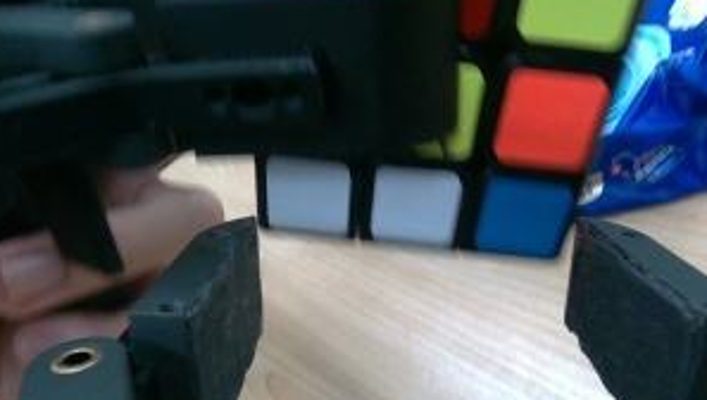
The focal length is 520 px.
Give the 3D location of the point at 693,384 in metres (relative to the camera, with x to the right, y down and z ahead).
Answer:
(0.053, 0.029, 0.077)

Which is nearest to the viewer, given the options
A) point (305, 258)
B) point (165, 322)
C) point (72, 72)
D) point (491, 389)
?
point (72, 72)

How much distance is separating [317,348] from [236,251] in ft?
0.48

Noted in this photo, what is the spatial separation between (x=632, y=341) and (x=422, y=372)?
0.12m

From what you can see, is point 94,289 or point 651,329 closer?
point 651,329

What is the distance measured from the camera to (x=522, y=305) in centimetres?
21.0

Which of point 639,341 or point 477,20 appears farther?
point 639,341

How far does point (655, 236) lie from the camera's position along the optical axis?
208 millimetres

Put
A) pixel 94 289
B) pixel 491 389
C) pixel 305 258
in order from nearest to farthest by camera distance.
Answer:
pixel 94 289 → pixel 491 389 → pixel 305 258

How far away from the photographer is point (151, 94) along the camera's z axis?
58 millimetres

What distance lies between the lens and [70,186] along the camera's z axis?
7.1cm

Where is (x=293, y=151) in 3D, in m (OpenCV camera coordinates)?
(-0.007, -0.006, 0.061)

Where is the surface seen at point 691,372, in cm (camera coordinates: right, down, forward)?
(5.3, 2.7, 7.7)

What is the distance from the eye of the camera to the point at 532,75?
63 millimetres

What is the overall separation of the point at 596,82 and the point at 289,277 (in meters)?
0.23

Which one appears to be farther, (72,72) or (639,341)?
(639,341)

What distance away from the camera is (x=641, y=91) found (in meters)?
0.21

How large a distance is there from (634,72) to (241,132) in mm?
241

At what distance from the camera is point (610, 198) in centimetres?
22.1

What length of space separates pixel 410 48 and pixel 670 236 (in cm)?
19.6

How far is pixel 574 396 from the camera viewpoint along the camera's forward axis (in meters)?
0.17

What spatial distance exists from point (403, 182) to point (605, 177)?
18.1cm

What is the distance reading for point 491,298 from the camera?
0.22 metres
